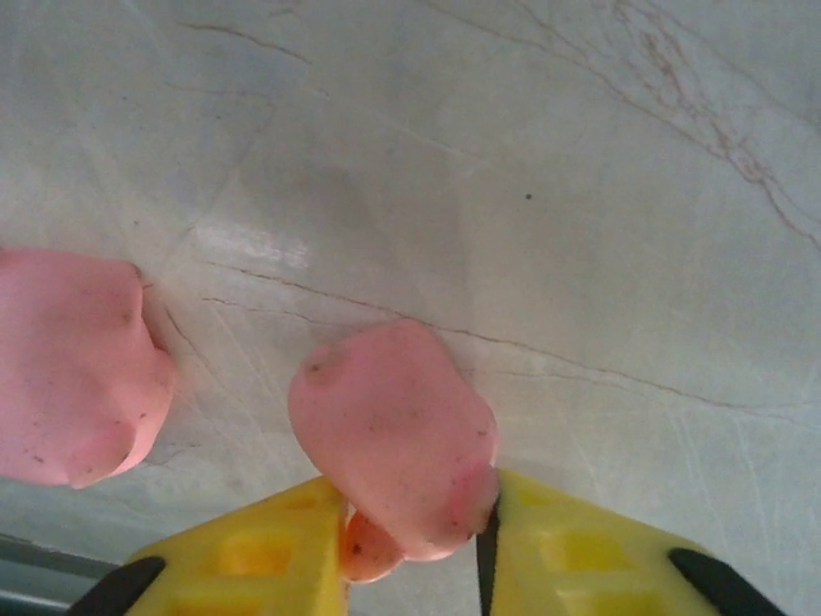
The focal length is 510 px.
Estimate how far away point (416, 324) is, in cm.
9.1
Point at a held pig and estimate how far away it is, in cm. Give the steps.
Position in the image: (390, 444)
Endpoints: (361, 330), (440, 558)
Apparent span = √((440 - 361)² + (558 - 330)²) = 241 px
Real span ≈ 4.0 cm
Distance from the camera = focal length · real span / apparent span = 510 · 4.0 / 241 = 8.5 cm
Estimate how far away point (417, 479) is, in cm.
7.8
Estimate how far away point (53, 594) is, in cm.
13.9
